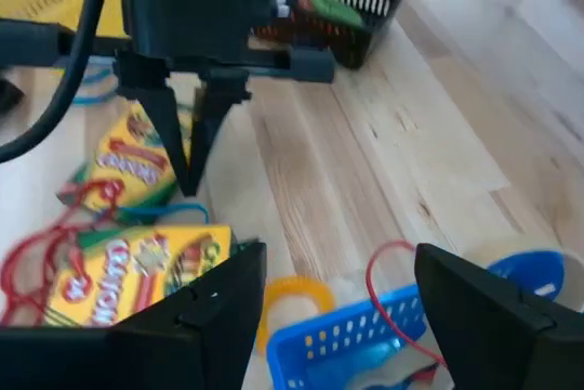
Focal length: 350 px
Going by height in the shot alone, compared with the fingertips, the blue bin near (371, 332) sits lower.
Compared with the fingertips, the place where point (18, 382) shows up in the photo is lower.
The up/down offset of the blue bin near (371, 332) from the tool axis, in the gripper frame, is 81 mm down.
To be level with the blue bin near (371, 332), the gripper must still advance 59 mm.
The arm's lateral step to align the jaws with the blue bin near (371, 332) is 24 mm to the right.
